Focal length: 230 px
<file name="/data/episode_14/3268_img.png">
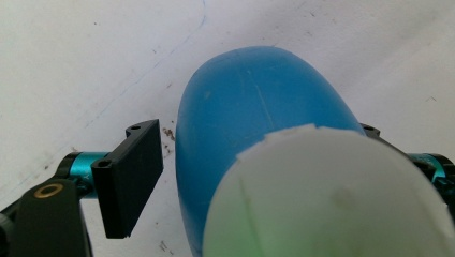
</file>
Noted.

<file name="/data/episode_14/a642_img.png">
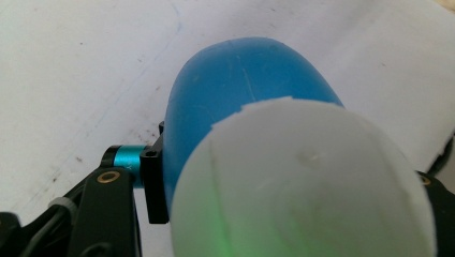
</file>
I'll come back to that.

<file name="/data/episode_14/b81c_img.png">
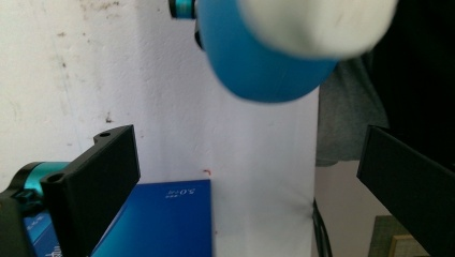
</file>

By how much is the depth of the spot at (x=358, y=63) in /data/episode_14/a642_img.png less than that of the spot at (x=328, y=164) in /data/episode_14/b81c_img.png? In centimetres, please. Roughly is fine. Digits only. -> 16
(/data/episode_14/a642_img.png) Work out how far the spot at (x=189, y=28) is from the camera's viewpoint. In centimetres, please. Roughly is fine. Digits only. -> 27
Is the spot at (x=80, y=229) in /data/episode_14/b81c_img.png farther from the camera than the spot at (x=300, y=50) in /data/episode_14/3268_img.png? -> no
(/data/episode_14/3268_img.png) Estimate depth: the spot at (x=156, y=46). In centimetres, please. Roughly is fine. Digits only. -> 24
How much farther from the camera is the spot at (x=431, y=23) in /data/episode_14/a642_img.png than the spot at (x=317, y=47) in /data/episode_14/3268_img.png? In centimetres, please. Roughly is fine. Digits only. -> 4
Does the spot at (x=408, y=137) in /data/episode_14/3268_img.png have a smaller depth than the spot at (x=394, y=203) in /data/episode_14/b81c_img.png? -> no
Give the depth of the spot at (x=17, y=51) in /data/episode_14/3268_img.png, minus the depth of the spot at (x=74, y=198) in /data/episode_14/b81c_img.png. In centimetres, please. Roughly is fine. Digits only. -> 18
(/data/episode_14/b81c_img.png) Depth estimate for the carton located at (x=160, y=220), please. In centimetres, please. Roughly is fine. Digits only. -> 23
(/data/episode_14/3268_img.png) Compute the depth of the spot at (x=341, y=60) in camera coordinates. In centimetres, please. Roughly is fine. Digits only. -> 22
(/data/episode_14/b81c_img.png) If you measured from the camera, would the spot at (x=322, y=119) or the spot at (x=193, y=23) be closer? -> spot at (x=193, y=23)
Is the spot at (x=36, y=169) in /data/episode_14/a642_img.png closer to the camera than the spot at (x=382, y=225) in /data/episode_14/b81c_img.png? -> yes
